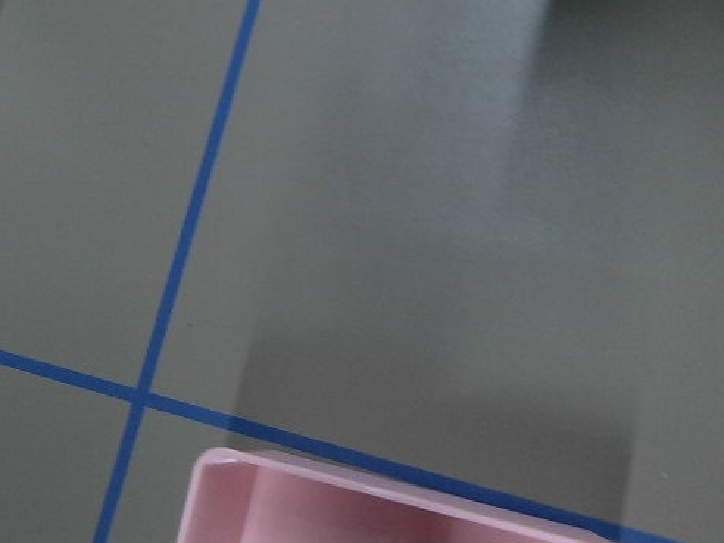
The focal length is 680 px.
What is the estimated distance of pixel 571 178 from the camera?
467mm

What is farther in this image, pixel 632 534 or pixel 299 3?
pixel 299 3

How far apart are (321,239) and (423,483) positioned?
0.585 feet

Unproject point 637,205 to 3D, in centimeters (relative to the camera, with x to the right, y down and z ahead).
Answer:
(18.2, -4.4, 46.0)

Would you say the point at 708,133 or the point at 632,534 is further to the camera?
the point at 708,133

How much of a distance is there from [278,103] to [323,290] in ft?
0.47

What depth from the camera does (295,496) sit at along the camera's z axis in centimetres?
45.1

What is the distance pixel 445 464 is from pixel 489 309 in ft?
0.35

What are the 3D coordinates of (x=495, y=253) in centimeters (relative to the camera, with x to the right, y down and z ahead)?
(9.0, -1.2, 46.4)

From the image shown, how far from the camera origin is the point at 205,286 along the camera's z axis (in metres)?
0.48

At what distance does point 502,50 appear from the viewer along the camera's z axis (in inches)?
19.13

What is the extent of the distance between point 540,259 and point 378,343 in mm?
122

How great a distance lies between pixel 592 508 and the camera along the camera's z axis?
433 mm

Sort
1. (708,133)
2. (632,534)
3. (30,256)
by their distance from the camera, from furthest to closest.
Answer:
(30,256) → (708,133) → (632,534)

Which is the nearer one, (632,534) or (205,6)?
(632,534)

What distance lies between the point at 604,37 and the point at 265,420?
352mm

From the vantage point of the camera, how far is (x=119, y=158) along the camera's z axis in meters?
0.51

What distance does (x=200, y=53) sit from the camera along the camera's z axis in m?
0.51

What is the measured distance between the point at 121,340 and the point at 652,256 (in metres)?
0.37

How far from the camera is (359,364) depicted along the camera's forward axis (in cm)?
46.2

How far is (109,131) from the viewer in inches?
20.03

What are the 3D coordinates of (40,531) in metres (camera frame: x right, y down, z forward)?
(-0.227, 0.184, 0.468)

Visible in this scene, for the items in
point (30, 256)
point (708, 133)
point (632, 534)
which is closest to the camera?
point (632, 534)
